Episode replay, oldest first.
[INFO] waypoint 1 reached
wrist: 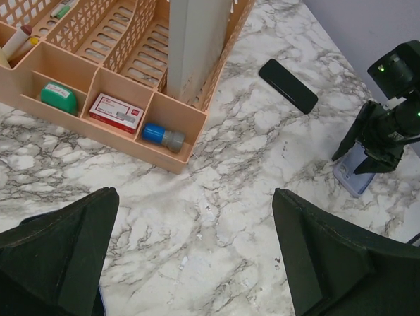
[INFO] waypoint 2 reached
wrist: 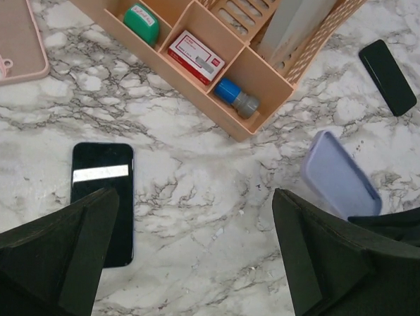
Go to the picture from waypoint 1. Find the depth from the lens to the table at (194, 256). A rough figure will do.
It's 0.39 meters away.
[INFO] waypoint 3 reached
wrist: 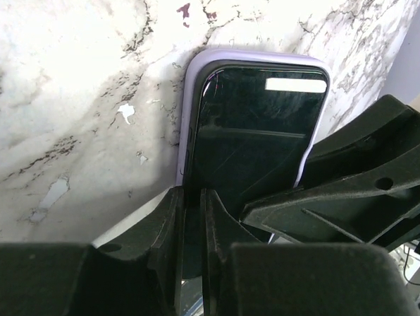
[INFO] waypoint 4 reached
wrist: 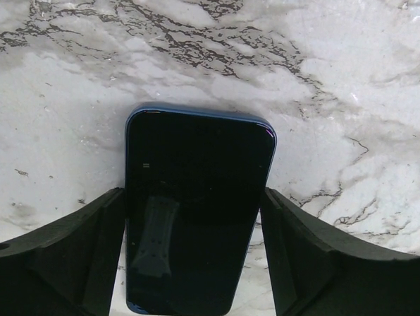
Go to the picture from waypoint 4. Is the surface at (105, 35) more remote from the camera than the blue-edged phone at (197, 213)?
no
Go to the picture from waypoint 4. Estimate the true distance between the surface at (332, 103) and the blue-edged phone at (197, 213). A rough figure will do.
It's about 0.09 meters.
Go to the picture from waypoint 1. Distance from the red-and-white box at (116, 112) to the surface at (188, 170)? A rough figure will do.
I get 0.14 meters.
